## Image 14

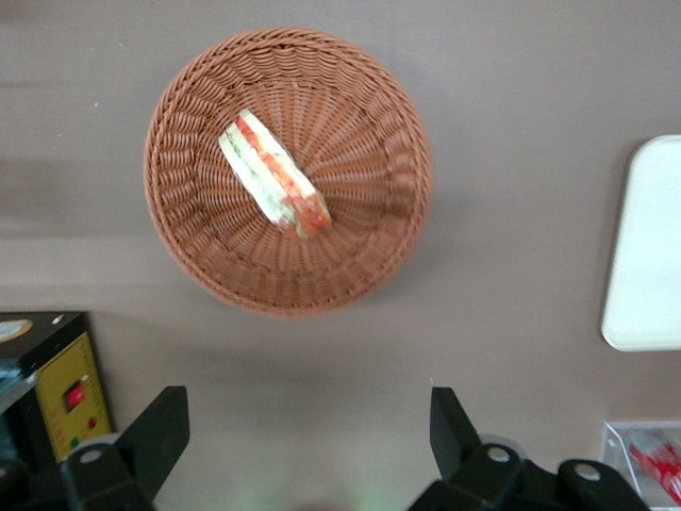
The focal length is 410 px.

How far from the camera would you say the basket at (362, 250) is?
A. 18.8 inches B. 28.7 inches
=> A. 18.8 inches
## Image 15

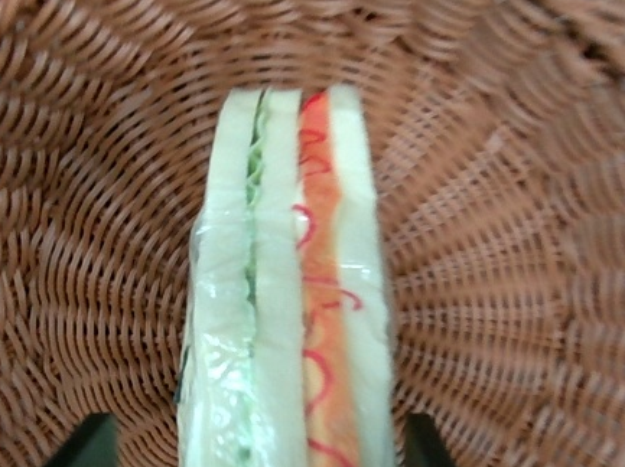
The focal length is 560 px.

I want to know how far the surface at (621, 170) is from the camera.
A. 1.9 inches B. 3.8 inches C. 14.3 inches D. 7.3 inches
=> D. 7.3 inches
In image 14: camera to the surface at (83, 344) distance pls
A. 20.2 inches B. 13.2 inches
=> A. 20.2 inches
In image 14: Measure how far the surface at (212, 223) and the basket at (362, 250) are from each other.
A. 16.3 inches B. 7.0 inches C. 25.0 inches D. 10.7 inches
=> B. 7.0 inches
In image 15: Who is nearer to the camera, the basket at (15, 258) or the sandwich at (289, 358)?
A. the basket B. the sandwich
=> B. the sandwich
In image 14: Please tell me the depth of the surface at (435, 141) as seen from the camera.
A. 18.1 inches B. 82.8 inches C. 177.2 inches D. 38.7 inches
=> A. 18.1 inches
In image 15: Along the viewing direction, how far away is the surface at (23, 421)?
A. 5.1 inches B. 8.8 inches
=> B. 8.8 inches
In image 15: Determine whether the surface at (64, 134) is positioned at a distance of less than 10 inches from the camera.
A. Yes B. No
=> A. Yes
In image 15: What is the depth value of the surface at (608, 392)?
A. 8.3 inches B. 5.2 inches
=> A. 8.3 inches
